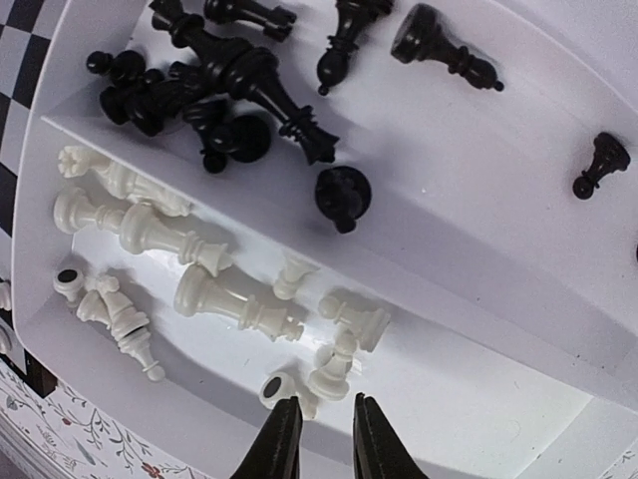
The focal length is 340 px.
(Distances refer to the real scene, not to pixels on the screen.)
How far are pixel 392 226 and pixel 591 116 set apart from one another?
0.281 ft

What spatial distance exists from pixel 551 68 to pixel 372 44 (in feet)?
0.207

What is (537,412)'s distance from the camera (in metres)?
0.120

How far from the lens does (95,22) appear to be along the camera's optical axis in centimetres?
8.4

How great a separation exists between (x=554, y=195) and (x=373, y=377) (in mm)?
96

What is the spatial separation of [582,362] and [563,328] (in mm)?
22

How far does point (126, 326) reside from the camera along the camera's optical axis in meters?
0.119

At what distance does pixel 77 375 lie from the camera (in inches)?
4.51

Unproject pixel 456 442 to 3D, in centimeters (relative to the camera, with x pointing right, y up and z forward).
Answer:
(6.2, -9.4, 12.9)

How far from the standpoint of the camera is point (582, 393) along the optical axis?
4.56 inches

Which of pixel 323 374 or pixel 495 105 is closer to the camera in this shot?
pixel 495 105

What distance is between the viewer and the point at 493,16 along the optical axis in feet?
0.284

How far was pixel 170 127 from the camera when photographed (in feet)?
0.358

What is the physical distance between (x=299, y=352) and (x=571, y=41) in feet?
0.512

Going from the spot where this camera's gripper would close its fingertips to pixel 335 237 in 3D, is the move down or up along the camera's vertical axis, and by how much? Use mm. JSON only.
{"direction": "up", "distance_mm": 53}

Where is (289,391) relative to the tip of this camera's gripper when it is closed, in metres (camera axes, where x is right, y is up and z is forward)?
(-0.014, -0.009, 0.033)

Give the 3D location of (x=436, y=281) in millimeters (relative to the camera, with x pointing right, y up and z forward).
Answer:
(40, -15, 112)

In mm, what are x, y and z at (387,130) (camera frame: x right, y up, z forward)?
(21, 34, 102)

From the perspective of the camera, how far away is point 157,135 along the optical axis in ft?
0.355

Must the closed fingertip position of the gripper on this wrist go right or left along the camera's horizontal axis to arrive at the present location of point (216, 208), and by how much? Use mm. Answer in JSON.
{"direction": "left", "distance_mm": 29}

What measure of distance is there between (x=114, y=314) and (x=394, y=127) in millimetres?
129

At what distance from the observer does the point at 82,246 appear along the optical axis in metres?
0.130

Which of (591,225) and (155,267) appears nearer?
(591,225)

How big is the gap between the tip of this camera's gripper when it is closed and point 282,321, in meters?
0.035
